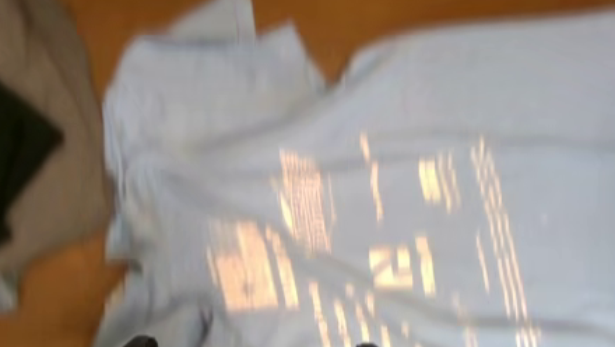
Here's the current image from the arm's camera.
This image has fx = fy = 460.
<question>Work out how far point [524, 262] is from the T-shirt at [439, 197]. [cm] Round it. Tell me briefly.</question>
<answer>About 11 cm apart.</answer>
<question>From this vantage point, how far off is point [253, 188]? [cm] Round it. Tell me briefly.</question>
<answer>Around 45 cm.</answer>
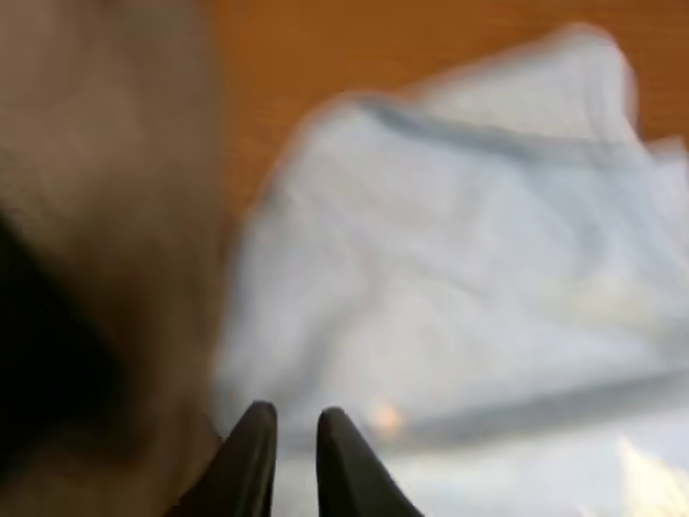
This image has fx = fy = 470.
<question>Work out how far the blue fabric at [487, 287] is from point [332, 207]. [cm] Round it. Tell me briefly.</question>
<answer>About 7 cm apart.</answer>
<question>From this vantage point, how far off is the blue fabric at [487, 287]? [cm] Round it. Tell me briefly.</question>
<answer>Around 20 cm.</answer>
